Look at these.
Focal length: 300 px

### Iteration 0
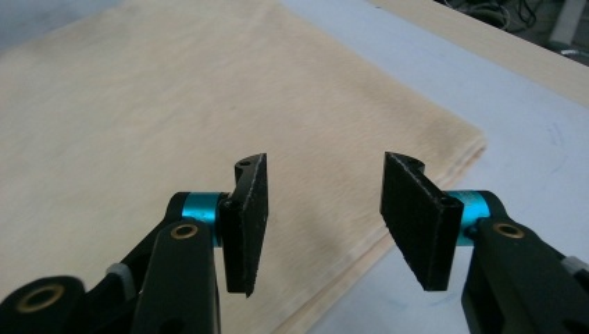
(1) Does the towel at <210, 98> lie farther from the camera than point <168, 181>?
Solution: yes
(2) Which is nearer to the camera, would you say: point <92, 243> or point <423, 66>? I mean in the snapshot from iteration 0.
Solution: point <92, 243>

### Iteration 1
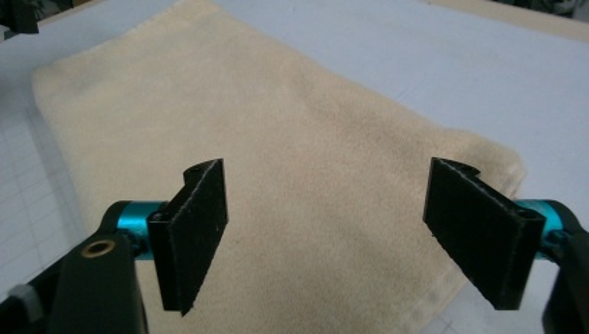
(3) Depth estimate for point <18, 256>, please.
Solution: 18.6 centimetres
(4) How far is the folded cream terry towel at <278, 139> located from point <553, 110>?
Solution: 19.0 centimetres
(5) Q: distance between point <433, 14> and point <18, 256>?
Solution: 39.6 centimetres
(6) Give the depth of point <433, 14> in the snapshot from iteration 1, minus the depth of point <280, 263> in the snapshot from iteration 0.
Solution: 14.0 centimetres
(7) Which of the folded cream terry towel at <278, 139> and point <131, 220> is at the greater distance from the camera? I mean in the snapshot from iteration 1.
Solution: the folded cream terry towel at <278, 139>
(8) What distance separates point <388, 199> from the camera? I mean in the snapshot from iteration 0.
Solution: 10.7 centimetres
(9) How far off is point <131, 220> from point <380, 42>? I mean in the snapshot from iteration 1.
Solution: 27.8 centimetres
